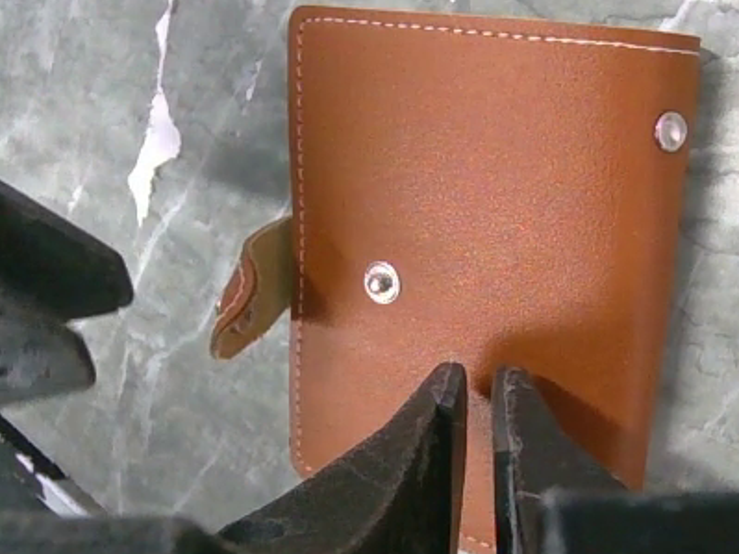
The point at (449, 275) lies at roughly 153 millimetres from the camera.
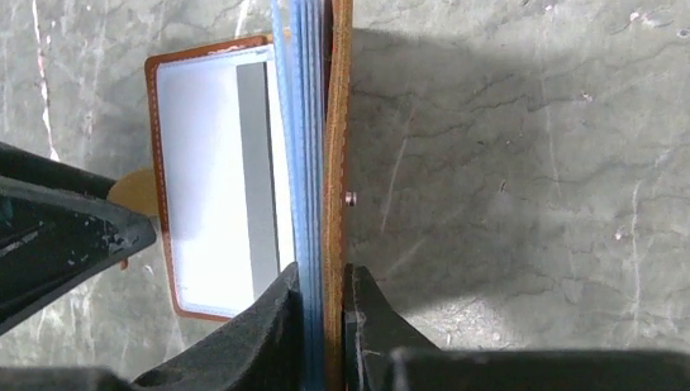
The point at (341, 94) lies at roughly 114 millimetres from the camera.
